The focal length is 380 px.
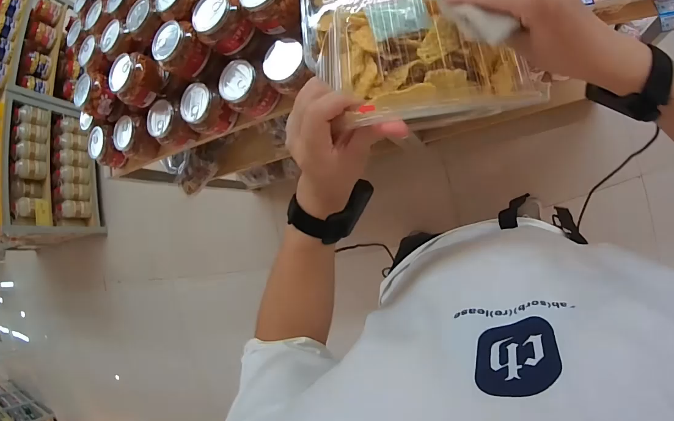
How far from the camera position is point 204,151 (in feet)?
4.039

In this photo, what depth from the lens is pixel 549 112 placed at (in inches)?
45.65

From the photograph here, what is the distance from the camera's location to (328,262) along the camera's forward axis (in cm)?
40.6

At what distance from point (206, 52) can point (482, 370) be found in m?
0.723

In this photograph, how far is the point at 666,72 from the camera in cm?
19.7

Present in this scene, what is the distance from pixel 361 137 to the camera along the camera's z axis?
1.070 feet

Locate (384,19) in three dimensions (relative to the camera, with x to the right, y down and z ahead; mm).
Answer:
(37, -167, 298)

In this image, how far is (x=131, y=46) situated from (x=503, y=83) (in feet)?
2.727

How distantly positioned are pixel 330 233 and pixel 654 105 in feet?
1.078

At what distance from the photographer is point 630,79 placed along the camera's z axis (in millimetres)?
216

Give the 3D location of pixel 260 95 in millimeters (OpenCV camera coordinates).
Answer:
(-152, -211, 686)

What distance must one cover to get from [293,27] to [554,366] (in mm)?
681

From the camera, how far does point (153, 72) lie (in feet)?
2.381

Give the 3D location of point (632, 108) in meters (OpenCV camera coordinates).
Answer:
(0.248, -0.079, 0.237)

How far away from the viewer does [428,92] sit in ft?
1.043

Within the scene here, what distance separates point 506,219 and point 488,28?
0.297m

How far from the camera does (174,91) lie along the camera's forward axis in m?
0.786
